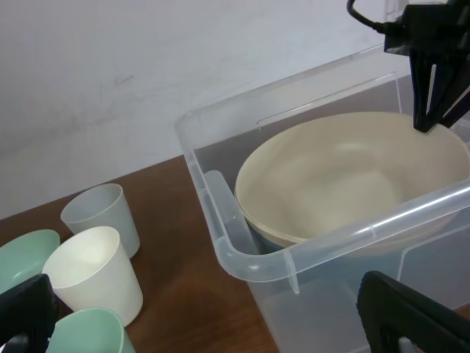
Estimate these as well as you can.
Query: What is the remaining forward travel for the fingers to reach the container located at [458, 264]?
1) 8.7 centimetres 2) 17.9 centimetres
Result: 1
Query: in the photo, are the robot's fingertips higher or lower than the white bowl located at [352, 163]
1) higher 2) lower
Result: 2
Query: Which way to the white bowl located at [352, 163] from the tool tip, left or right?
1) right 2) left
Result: 1
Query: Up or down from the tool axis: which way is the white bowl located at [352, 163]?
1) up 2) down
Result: 2
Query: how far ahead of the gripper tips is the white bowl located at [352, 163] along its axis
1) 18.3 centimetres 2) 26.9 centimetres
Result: 2
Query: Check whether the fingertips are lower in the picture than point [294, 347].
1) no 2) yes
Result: 1
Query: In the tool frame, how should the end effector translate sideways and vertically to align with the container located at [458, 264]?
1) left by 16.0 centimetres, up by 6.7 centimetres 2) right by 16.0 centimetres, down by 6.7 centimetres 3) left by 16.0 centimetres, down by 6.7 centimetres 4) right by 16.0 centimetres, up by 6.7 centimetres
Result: 2
